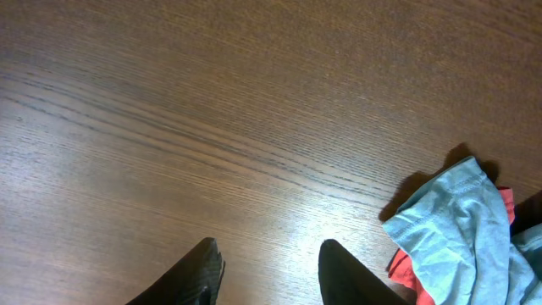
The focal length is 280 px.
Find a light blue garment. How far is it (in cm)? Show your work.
Position in the image: (449, 227)
Edge pixels: (425, 289), (508, 224)
Span in the image = √((508 - 425)² + (289 - 224)²) = 105 px
Physical span ≈ 9.4 cm
Depth = focal length · physical span / span in the image = 280 · 9.4 / 105 = 25.1 cm
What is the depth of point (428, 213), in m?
0.24
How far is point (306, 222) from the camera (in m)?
0.27
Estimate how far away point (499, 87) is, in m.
0.22
